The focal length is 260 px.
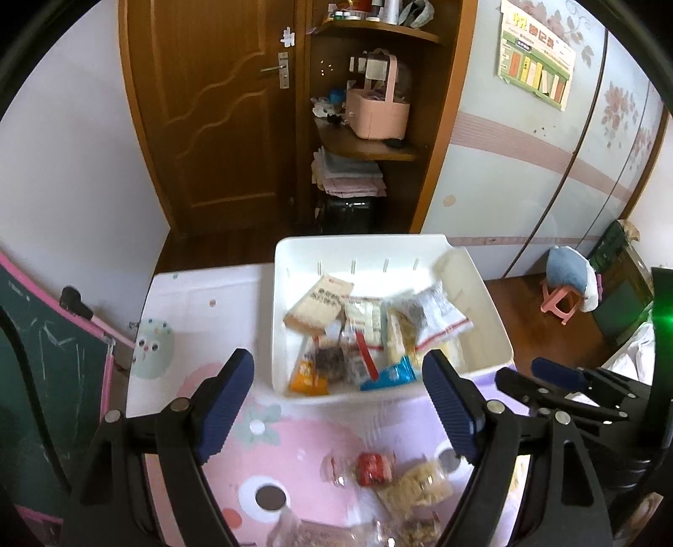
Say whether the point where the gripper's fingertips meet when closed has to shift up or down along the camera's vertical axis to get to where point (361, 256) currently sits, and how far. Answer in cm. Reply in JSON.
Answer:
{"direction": "up", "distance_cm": 8.3}

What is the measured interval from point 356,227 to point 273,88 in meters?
0.793

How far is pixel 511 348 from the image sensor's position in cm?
28.6

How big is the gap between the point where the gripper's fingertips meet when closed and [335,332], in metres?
0.236

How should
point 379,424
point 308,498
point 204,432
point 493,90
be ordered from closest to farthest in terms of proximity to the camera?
point 204,432 < point 308,498 < point 379,424 < point 493,90

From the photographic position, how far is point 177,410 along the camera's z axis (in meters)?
0.067

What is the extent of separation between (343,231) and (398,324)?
87.0cm

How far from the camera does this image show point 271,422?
0.306m

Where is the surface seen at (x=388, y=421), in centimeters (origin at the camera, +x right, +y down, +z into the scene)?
(7.3, 18.7, 31.4)

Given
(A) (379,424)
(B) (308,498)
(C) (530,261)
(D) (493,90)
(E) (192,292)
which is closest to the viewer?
(B) (308,498)

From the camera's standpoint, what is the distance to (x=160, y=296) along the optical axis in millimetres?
414

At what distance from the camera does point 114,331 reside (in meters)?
0.479

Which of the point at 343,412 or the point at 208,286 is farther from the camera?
the point at 208,286

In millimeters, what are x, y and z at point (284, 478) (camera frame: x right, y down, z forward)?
(-65, 248, 259)

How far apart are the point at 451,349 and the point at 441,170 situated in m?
0.619

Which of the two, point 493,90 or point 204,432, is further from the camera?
point 493,90

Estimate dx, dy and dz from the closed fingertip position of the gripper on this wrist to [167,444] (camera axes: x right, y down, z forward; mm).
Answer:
(-48, 11, -78)

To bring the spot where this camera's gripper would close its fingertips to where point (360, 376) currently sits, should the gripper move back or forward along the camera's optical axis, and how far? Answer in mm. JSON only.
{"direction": "forward", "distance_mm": 188}

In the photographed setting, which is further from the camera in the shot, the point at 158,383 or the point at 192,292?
the point at 192,292

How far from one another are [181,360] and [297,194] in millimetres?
1263

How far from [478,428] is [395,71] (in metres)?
0.879

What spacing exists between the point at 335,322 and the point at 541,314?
157.5cm

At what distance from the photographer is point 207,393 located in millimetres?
78

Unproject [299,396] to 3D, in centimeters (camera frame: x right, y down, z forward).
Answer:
(-4.8, 15.0, 32.4)

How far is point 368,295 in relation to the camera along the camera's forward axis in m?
0.438

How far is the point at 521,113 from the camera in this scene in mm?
544

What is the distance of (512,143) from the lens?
64.4cm
